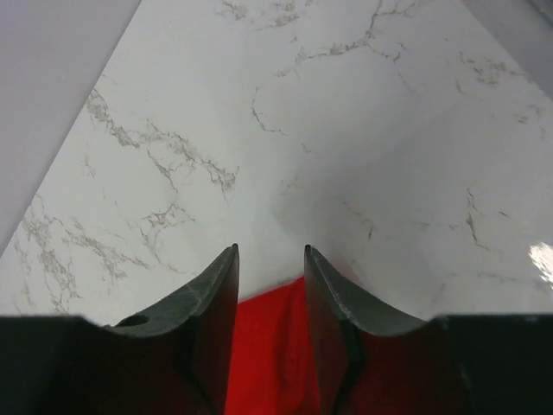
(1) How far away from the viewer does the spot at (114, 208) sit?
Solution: approximately 25.0 centimeters
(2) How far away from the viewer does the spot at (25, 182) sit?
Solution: approximately 29.9 centimeters
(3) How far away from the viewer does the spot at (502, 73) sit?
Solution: approximately 11.5 centimeters
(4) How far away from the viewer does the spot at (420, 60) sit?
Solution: approximately 12.8 centimeters
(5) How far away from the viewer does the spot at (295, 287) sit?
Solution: approximately 16.6 centimeters
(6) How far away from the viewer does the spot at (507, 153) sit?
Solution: approximately 11.6 centimeters
